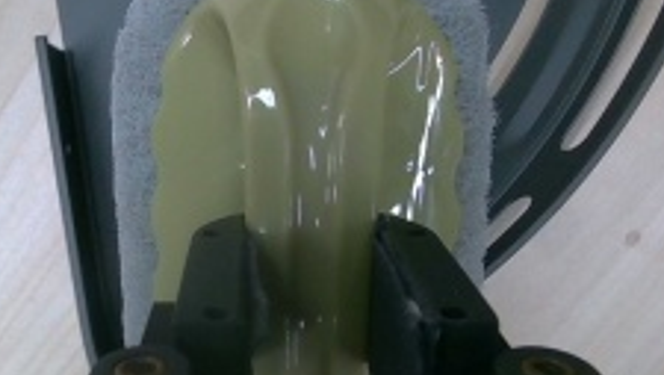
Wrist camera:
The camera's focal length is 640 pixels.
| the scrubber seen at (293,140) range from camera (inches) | 3.8 |
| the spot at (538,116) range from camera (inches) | 9.8 |
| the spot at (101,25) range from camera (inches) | 8.4 |
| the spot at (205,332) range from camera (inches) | 2.8 |
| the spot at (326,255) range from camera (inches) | 3.9 |
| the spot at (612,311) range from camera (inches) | 10.5 |
